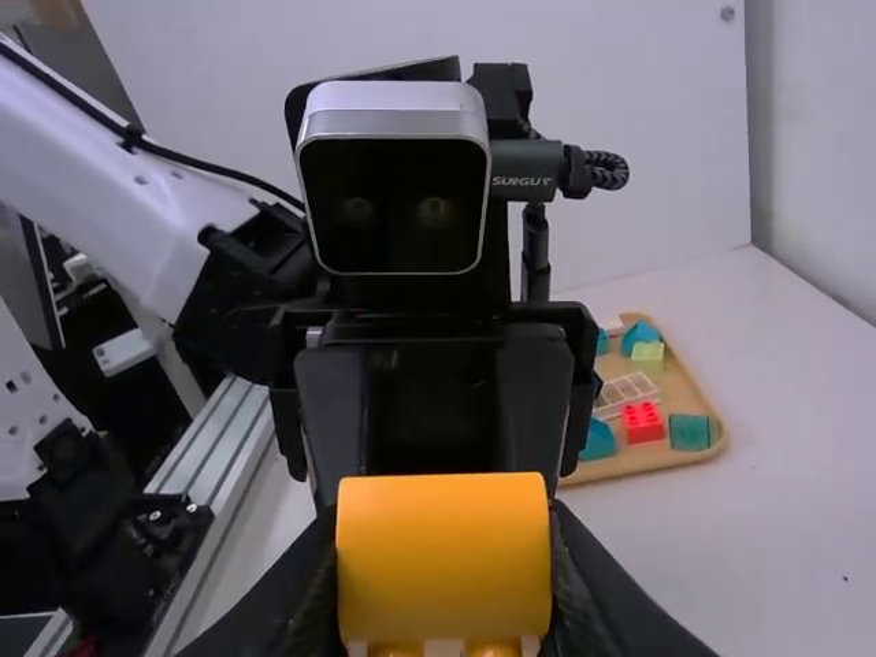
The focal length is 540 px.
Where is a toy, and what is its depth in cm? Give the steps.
Pixel: (643, 423)
Opposite edges: (639, 402), (647, 441)
Span in the image = √((647 - 639)² + (441 - 402)²) = 40 px
True span ≈ 3.7 cm
Depth = focal length × true span / span in the image = 540 × 3.7 / 40 = 50.0 cm
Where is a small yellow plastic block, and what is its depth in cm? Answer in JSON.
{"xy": [646, 355], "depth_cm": 57.5}
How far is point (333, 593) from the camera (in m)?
0.08
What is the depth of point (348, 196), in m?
0.12
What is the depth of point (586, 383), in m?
0.17
